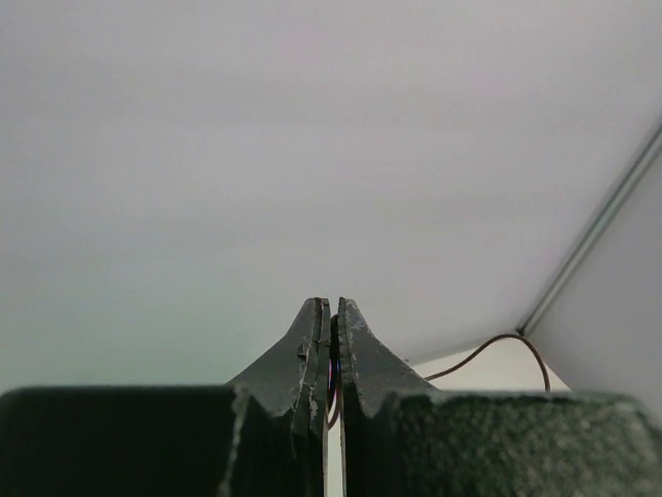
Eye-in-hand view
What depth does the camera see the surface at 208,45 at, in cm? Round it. 41
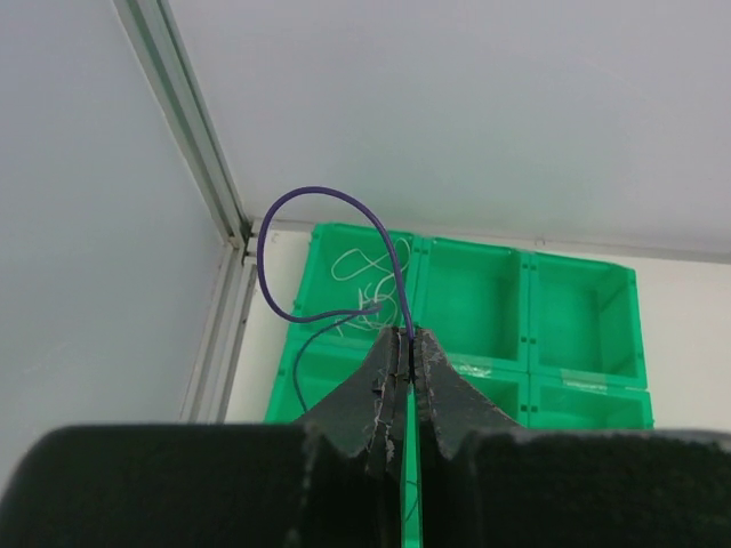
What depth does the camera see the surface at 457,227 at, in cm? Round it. 66
